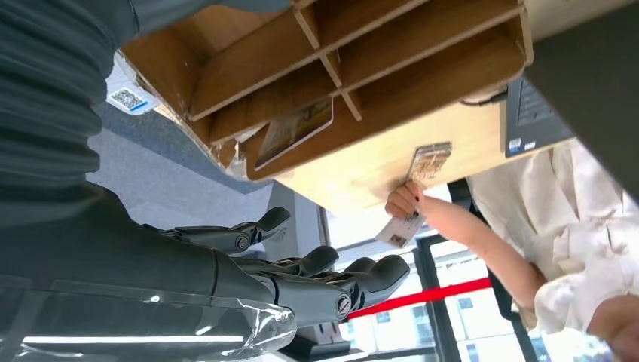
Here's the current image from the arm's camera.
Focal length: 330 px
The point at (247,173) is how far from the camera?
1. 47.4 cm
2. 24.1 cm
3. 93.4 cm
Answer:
2.
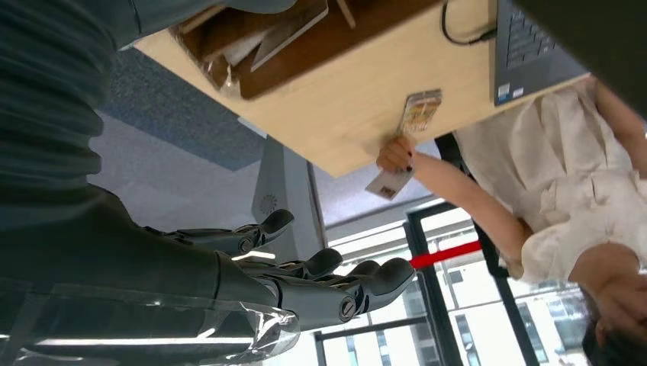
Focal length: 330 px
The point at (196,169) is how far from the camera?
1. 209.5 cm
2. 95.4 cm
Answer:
1.
